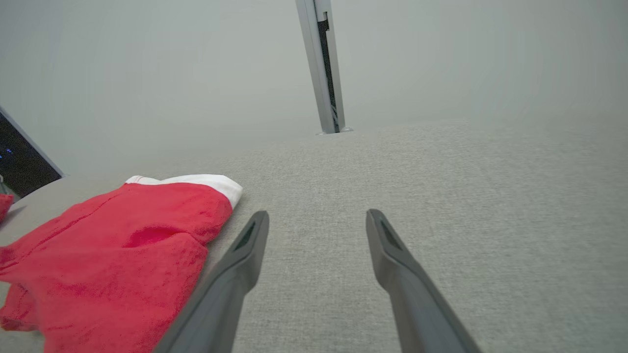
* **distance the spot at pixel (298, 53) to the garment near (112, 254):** 21.4 inches
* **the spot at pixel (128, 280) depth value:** 6.1 inches
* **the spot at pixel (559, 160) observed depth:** 8.8 inches
